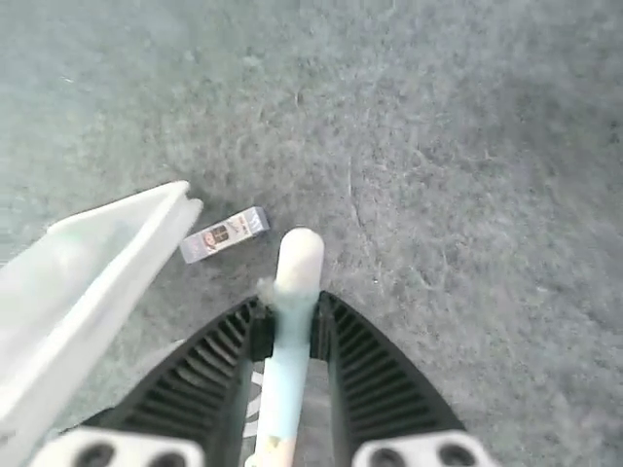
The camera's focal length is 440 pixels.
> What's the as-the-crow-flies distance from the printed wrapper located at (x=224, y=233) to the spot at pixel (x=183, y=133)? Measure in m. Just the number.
0.084
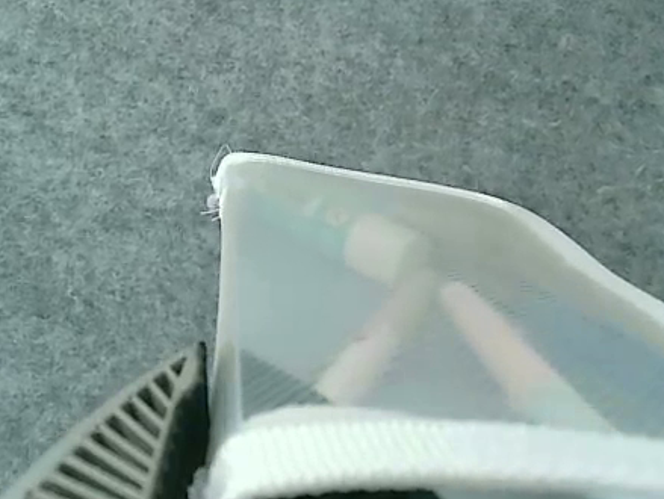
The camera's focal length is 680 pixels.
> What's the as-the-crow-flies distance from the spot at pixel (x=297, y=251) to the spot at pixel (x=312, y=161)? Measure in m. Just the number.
0.040
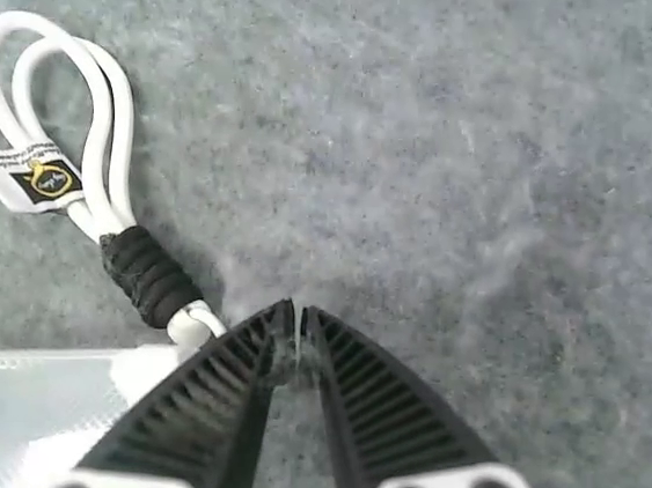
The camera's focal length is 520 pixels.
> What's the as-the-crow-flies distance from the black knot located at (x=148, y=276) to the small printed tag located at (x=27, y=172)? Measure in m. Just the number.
0.057
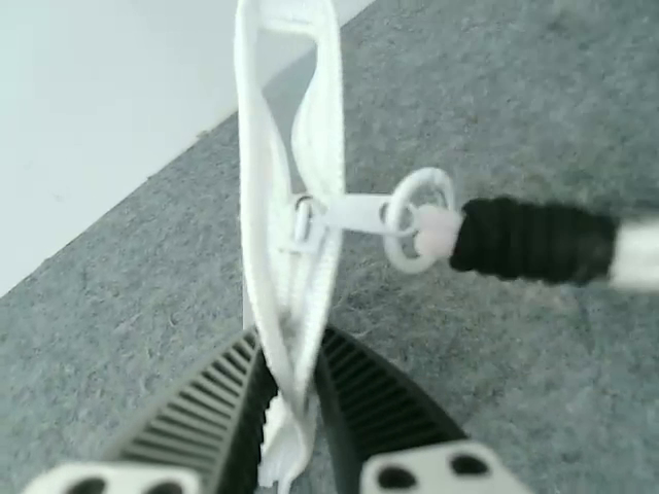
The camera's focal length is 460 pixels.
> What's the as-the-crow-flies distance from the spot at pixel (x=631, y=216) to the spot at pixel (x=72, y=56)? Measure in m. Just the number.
0.404
